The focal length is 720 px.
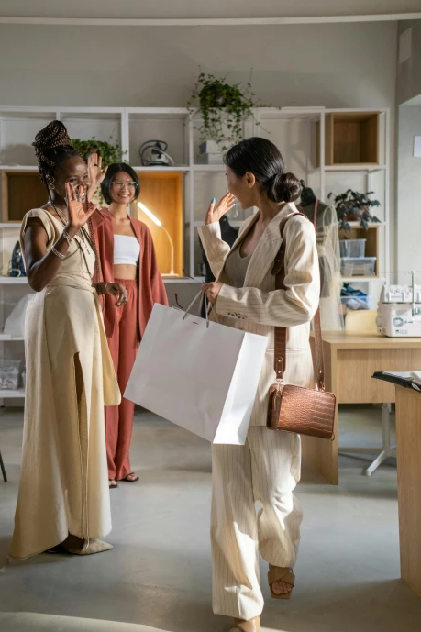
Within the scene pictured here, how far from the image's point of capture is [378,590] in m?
2.66

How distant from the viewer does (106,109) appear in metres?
6.12

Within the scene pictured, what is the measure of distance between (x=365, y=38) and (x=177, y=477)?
4.61 m

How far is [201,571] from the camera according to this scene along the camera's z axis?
112 inches

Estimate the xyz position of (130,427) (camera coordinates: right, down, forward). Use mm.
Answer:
(-471, 661, 4251)

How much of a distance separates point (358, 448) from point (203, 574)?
2.19 m

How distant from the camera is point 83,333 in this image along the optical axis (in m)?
2.90

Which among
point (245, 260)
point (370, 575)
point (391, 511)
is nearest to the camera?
point (245, 260)

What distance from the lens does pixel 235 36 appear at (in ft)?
21.7

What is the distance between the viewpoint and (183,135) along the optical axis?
6.60 m

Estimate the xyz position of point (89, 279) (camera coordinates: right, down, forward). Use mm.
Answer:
(-508, -154, 3026)

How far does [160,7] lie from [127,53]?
1.19 metres

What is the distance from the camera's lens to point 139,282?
4308 millimetres

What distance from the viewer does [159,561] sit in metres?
2.95

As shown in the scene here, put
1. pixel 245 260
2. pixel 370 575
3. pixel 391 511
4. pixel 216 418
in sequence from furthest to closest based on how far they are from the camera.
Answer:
pixel 391 511 → pixel 370 575 → pixel 245 260 → pixel 216 418

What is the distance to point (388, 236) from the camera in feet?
21.2

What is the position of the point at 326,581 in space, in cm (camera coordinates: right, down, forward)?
(44, 101, 275)

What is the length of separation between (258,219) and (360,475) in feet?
7.74

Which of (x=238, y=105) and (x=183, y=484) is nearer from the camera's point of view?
(x=183, y=484)

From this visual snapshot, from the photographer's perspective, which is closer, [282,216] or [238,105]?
[282,216]

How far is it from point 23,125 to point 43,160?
379 cm

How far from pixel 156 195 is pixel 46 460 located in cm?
412

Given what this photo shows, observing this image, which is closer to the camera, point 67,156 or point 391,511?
point 67,156
